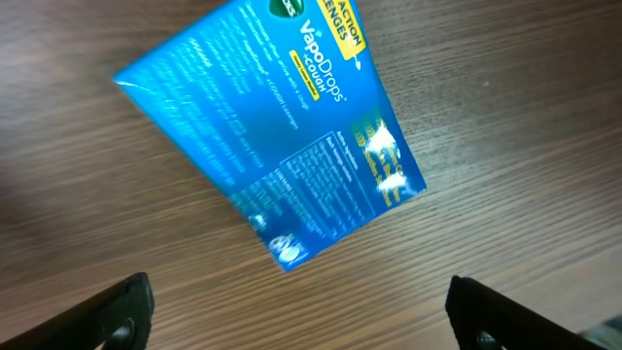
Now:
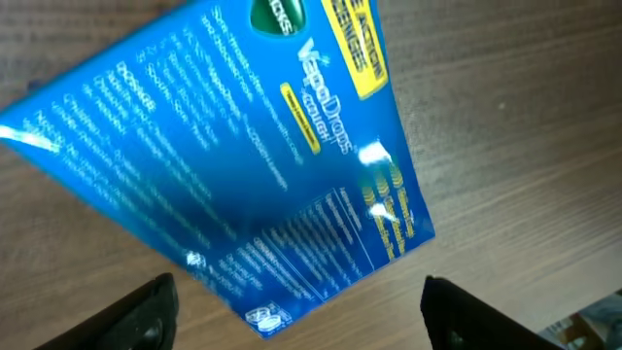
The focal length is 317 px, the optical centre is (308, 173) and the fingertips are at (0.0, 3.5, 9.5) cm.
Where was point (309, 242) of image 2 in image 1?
[317, 177]
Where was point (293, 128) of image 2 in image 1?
[299, 81]
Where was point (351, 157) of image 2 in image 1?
[342, 104]
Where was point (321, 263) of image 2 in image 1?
[328, 200]
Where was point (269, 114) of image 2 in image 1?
[283, 72]
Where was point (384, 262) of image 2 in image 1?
[383, 209]
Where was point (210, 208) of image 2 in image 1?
[245, 141]
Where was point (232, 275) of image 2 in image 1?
[260, 200]
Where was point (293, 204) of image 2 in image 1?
[302, 141]
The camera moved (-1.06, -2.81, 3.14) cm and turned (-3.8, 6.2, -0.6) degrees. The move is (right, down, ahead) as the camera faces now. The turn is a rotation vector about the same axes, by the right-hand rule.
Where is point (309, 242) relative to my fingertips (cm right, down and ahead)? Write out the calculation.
Match in image 1: (317, 177)
Lens distortion: small
With the camera's turn undone = (317, 177) rotated by (3.8, -6.2, 0.6) degrees = (283, 156)
Parallax in y = 156 − 242 = -86 px
Pixels from centre = 156 − 173 = -17 px
Depth = (focal length × move down − pixels from centre × move ahead) / parallax = (317 × (-2.81) − (-17) × 3.14) / (-86) = (-890.77 − (-53.38)) / (-86) = -837.39 / (-86) = 9.7 cm
Right of the camera = (x − centre x) × depth / focal length = (309 − 308) × 9.7 / 317 = 0.0 cm
Down from the camera = (y − centre y) × depth / focal length = (242 − 173) × 9.7 / 317 = 2.1 cm
Offset = (right, down, depth) − fingertips = (0.0, 2.1, 9.7) − (0.0, 3.5, 9.5) = (0.0, -1.4, 0.2) cm
Between the fingers? maybe
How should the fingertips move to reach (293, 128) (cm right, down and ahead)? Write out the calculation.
Match in image 1: (299, 81)
Lens distortion: small
With the camera's turn undone = (299, 81) rotated by (3.8, -6.2, 0.6) degrees = (265, 56)
Parallax in y = 56 − 128 = -72 px
Pixels from centre = 56 − 173 = -117 px
Depth = (focal length × move down − pixels from centre × move ahead) / parallax = (317 × (-2.81) − (-117) × 3.14) / (-72) = (-890.77 − (-367.38)) / (-72) = -523.39 / (-72) = 7.3 cm
Right of the camera = (x − centre x) × depth / focal length = (293 − 308) × 7.3 / 317 = -0.3 cm
Down from the camera = (y − centre y) × depth / focal length = (128 − 173) × 7.3 / 317 = -1.0 cm
Offset = (right, down, depth) − fingertips = (-0.3, -1.0, 7.3) − (0.0, 3.5, 9.5) = (-0.3, -4.5, -2.2) cm
Between the fingers? no
